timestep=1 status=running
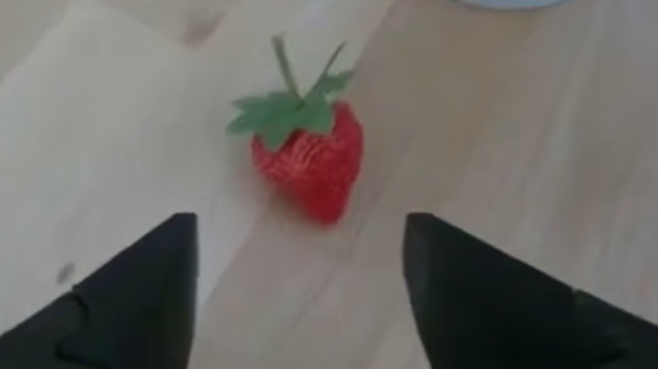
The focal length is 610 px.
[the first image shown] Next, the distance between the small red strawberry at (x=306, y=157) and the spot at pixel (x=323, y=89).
They're about 2.9 cm apart.
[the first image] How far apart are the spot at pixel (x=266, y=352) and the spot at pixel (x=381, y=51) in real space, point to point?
Approximately 10.7 cm.
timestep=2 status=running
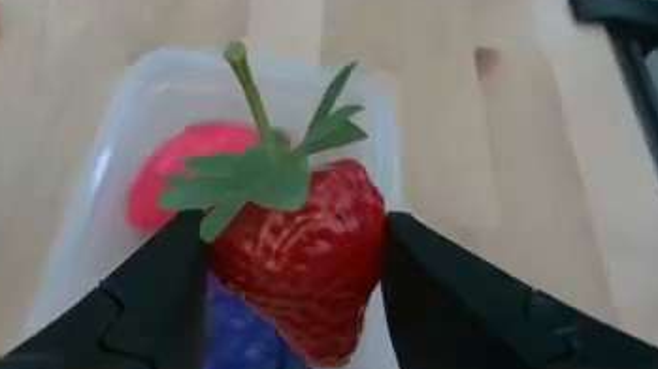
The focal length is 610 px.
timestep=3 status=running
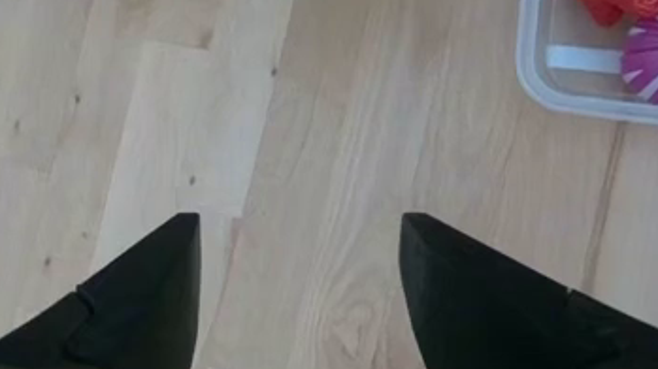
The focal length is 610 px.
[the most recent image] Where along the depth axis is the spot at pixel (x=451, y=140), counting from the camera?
Close to 35.4 cm.
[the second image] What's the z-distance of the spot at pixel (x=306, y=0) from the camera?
Close to 38.4 cm.
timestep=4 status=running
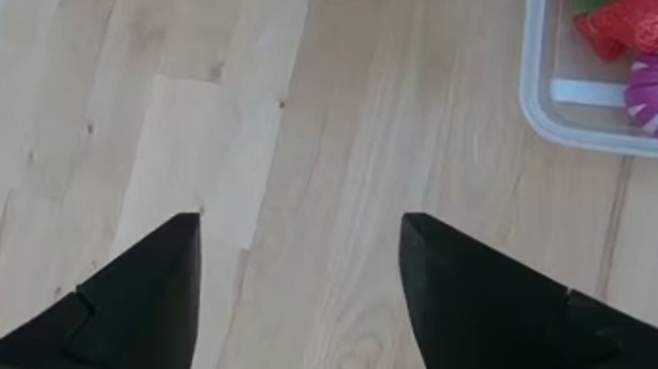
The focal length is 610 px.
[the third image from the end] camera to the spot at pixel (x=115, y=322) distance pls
6.5 cm or so.
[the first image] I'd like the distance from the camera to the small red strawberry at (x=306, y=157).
Somewhere near 16.4 cm.
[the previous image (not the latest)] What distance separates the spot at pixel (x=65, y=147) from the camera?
It's 39.5 cm away.
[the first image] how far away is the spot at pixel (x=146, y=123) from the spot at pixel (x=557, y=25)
~15.0 cm
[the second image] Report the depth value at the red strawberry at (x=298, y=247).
About 9.4 cm from the camera.
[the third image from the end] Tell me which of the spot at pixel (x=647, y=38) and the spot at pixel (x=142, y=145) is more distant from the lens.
The spot at pixel (x=647, y=38), I'd say.
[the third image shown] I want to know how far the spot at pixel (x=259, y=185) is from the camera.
Estimated at 37.1 cm.
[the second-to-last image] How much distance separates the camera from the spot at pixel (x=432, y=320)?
Depth: 9.6 cm.
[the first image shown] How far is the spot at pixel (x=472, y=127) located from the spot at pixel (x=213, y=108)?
approx 8.5 cm
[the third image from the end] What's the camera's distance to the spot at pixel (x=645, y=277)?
Depth: 30.8 cm.
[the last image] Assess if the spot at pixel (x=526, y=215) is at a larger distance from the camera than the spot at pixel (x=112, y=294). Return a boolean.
true
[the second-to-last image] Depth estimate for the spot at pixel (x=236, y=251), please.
I'd say 37.3 cm.
